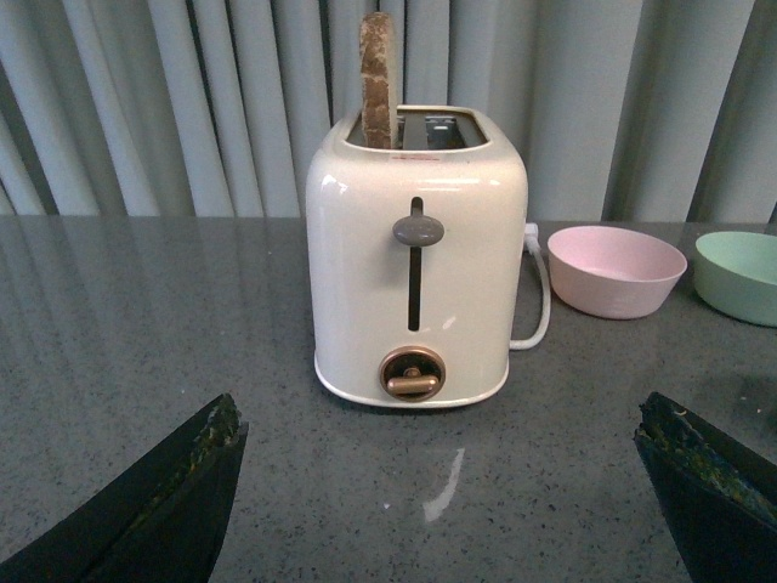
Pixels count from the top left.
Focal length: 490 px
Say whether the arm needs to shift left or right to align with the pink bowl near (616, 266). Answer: Right.
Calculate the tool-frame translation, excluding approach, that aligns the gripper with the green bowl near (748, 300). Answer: Right 29.2 cm / down 13.2 cm.
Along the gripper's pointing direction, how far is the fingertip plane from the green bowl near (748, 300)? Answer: 26.8 cm.
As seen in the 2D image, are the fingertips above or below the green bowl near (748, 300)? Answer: Below.
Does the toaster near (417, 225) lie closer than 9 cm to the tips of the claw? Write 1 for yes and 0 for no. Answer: 0
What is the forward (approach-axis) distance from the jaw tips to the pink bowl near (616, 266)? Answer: 35.6 cm.
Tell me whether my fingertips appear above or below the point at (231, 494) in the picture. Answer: Above.
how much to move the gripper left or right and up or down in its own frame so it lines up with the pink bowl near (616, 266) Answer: Right 22.0 cm / down 14.4 cm.
